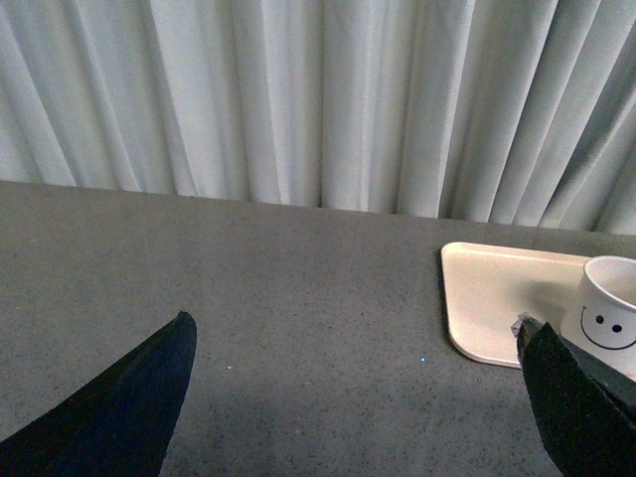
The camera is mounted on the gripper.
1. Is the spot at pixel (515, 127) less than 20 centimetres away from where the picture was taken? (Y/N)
N
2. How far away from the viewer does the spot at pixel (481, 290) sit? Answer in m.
0.508
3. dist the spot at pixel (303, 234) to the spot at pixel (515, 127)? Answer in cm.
34.7
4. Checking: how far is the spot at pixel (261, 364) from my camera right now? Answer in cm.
39.5
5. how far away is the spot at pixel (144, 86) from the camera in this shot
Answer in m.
0.633
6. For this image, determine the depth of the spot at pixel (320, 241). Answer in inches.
24.1
